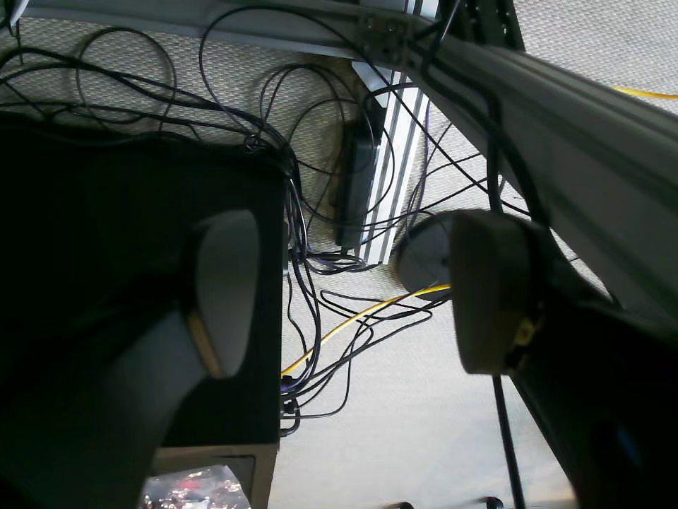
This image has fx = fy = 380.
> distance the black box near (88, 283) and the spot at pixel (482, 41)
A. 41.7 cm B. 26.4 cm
A
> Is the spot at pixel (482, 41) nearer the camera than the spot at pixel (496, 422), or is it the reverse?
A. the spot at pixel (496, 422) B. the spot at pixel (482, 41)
B
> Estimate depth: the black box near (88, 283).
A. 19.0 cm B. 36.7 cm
B
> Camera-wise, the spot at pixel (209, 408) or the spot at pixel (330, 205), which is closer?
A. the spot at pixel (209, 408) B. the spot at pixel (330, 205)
A
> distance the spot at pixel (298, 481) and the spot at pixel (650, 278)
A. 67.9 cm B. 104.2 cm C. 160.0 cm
C
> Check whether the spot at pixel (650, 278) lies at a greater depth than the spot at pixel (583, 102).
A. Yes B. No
B
